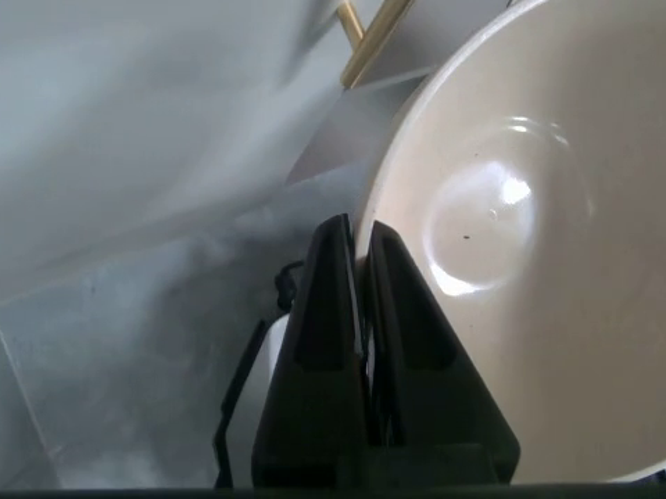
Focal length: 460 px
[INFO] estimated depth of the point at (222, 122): 33.1 centimeters
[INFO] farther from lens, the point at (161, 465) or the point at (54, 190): the point at (161, 465)
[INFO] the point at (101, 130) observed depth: 26.3 centimeters
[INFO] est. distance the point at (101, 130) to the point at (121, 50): 7.7 centimeters
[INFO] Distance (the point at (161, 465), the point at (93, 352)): 21.3 centimeters
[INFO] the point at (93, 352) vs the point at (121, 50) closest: the point at (121, 50)
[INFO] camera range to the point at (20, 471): 57.6 centimeters
